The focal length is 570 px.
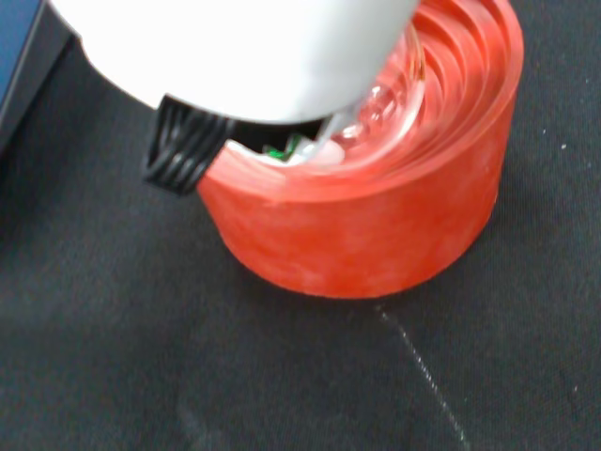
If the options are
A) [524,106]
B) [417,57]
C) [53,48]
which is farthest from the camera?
[53,48]

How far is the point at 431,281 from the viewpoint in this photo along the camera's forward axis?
0.532ft

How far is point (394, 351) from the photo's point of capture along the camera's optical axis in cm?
15.3

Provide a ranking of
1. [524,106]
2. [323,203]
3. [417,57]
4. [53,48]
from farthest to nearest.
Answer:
[53,48]
[524,106]
[417,57]
[323,203]

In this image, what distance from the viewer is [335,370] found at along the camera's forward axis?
0.153 m

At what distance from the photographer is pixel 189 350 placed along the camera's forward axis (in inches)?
6.40

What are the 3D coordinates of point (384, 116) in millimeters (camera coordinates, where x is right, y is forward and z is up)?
(21, 149, 29)

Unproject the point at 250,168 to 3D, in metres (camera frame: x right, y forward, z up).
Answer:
(-0.013, 0.144, 0.014)

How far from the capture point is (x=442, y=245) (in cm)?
15.3

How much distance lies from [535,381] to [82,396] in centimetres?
12.0

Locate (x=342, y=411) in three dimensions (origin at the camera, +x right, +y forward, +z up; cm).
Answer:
(1.0, 14.7, -4.7)

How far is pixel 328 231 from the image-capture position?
13.6cm

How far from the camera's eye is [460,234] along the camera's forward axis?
0.511 ft

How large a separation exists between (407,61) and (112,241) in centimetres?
10.8

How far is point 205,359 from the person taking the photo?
0.160 meters

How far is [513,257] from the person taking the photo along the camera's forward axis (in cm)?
16.2

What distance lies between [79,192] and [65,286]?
0.037m

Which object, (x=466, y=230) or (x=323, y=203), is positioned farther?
(x=466, y=230)

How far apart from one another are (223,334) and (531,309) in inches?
3.32

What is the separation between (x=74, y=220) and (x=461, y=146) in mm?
133

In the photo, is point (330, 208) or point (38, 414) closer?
point (330, 208)

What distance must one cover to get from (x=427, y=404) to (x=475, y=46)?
9.4 cm

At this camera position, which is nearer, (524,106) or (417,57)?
(417,57)
